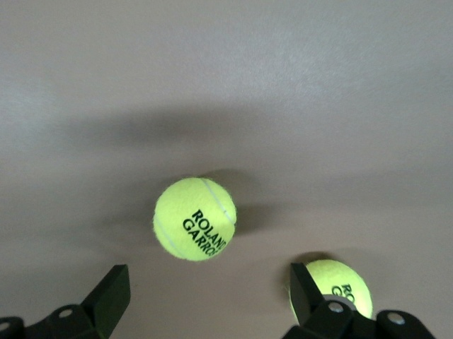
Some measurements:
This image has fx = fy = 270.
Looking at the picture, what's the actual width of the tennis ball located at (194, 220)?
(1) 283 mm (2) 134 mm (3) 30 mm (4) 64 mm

4

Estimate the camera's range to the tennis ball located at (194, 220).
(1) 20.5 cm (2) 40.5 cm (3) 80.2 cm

1

